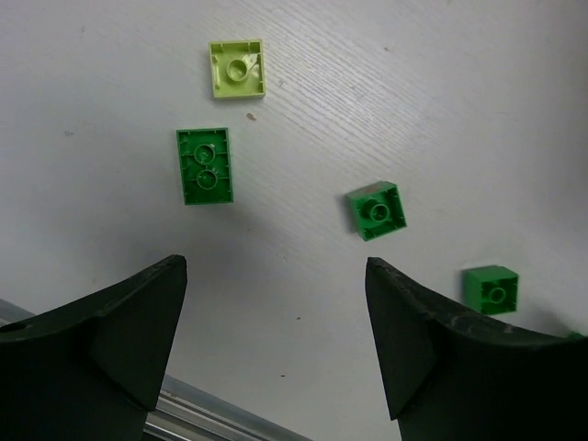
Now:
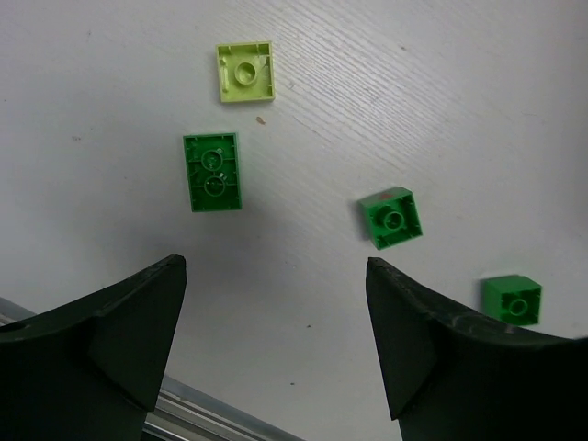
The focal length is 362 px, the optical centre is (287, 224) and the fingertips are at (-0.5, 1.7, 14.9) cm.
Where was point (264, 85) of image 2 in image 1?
[255, 82]
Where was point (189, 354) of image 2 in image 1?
[182, 350]
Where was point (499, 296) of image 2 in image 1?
[479, 285]
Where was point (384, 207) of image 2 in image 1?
[370, 200]
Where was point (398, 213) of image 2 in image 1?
[383, 205]
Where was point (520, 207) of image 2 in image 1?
[498, 201]
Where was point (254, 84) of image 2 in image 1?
[246, 80]
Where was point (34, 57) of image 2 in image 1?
[28, 53]
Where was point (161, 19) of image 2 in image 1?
[154, 18]
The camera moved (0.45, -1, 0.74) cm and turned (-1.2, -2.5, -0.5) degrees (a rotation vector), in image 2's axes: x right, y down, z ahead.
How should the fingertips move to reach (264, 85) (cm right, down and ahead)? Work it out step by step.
Same point in image 1: (255, 82)
Lens distortion: small
Corrected for the turn = (255, 82) rotated by (1.2, 2.5, 0.5) degrees = (272, 73)
Disparity in y = 73 − 85 = -12 px
Pixels from centre = 73 − 224 = -151 px
Depth = (focal length × move down − pixels from centre × move ahead) / disparity = (362 × (-1) − (-151) × 0.74) / (-12) = (-362 − (-111.74)) / (-12) = -250.26 / (-12) = 20.9 cm
Right of the camera = (x − centre x) × depth / focal length = (264 − 287) × 20.9 / 362 = -1.3 cm
Down from the camera = (y − centre y) × depth / focal length = (85 − 224) × 20.9 / 362 = -8.0 cm
From the fingertips = (right, down, depth) − fingertips = (-1.3, -8.0, 20.9) − (-0.5, 1.7, 14.9) = (-0.8, -9.7, 6.0) cm
Would closing now pinch that exact spot? no
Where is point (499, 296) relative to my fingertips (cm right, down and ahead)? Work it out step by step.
Same point in image 1: (479, 285)
Lens distortion: small
Corrected for the turn = (479, 285) rotated by (1.2, 2.5, 0.5) degrees = (499, 280)
Disparity in y = 280 − 296 = -16 px
Pixels from centre = 280 − 224 = 56 px
Depth = (focal length × move down − pixels from centre × move ahead) / disparity = (362 × (-1) − 56 × 0.74) / (-16) = (-362 − 41.44) / (-16) = -403.44 / (-16) = 25.2 cm
Right of the camera ≈ 15.0 cm
Down from the camera ≈ 5.1 cm
From the fingertips = (right, down, depth) − fingertips = (15.0, 5.1, 25.2) − (-0.5, 1.7, 14.9) = (15.5, 3.4, 10.3) cm
Would closing now pinch that exact spot? no
